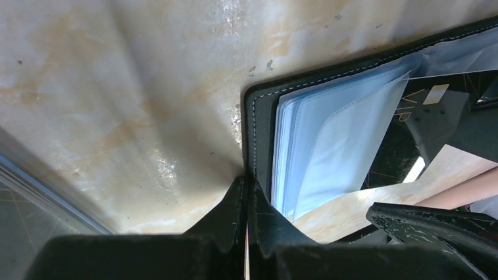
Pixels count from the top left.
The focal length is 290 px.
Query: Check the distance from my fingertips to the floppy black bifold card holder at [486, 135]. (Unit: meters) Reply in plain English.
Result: My estimate: 0.131 metres.
